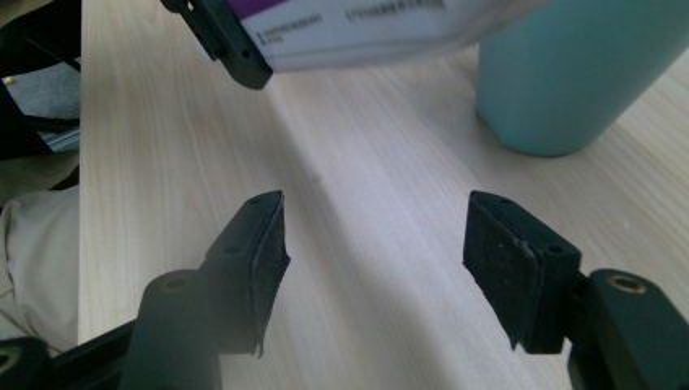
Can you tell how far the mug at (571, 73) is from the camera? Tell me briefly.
14.1 cm or so.

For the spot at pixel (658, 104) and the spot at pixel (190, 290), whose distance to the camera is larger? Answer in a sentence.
The spot at pixel (658, 104) lies farther out.

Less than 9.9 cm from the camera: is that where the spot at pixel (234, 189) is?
no

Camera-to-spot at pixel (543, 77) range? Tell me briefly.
Looks like 14.8 cm.

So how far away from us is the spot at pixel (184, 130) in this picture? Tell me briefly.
Roughly 24.8 cm from the viewpoint.

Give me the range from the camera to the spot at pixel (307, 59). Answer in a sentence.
The camera is 11.4 cm from the spot at pixel (307, 59).

